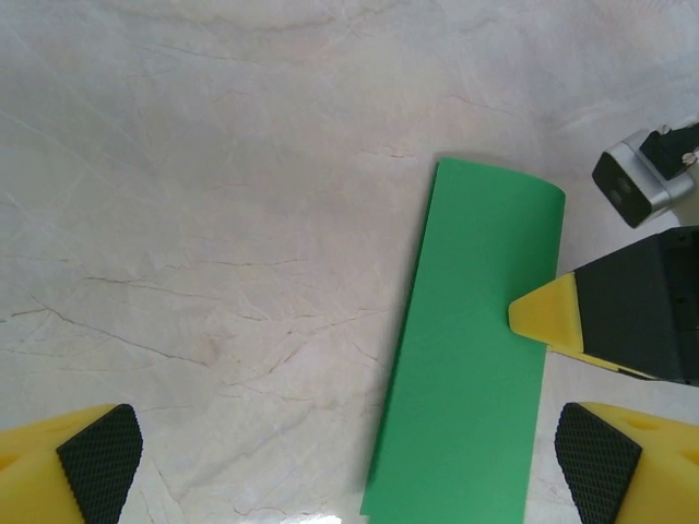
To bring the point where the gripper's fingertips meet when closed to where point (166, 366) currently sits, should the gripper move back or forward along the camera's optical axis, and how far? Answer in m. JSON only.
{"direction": "forward", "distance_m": 0.073}

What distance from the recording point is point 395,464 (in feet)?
0.690

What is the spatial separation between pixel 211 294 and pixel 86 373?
0.052m

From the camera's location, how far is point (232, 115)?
187mm

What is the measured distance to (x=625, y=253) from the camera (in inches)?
7.11

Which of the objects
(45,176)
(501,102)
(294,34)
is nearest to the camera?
(45,176)

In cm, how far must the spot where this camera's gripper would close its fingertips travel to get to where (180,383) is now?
10.0

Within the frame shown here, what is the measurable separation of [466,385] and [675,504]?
0.541 ft

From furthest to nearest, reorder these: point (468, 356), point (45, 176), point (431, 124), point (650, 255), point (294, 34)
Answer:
point (431, 124) > point (468, 356) > point (294, 34) > point (650, 255) > point (45, 176)

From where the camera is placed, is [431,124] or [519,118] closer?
[431,124]

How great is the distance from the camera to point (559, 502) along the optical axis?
284 millimetres

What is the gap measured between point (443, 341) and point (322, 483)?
0.092 metres

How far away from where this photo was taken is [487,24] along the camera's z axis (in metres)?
0.280

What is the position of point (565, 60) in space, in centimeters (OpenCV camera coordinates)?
(16.9, -15.5, 32.4)

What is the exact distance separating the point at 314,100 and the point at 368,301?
0.336 feet

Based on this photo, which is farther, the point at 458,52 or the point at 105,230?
the point at 458,52

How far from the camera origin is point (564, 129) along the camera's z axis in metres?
0.316

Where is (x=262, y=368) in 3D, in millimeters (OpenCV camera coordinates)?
(-35, 46, 186)

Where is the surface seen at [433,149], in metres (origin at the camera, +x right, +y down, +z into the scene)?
(0.052, -0.066, 0.247)

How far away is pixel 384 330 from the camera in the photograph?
8.67 inches

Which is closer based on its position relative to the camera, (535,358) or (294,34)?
(294,34)

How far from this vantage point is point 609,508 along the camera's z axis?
3.00 inches

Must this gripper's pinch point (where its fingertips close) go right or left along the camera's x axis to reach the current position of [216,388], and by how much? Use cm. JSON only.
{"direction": "left", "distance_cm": 5.3}

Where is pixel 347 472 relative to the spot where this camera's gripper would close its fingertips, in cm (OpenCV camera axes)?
(0.1, 6.4, 11.1)

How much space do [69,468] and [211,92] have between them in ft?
0.509

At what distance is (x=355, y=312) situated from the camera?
21.2 cm

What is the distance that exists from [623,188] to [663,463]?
20.7cm
